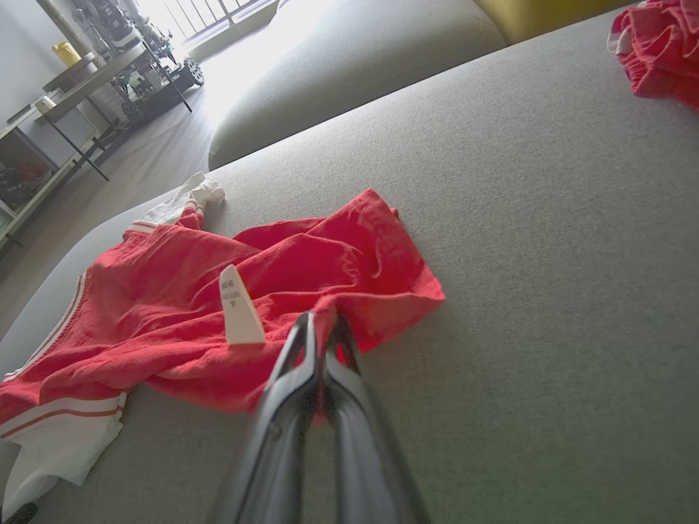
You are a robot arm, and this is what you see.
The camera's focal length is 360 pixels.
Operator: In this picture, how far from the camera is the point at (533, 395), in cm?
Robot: 17cm
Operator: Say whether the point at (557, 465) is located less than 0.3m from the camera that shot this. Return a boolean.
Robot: True
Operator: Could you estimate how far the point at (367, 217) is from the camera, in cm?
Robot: 25cm
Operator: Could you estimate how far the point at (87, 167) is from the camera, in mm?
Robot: 2322mm
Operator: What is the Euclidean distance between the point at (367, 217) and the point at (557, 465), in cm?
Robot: 17cm
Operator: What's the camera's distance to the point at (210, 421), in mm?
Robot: 231mm
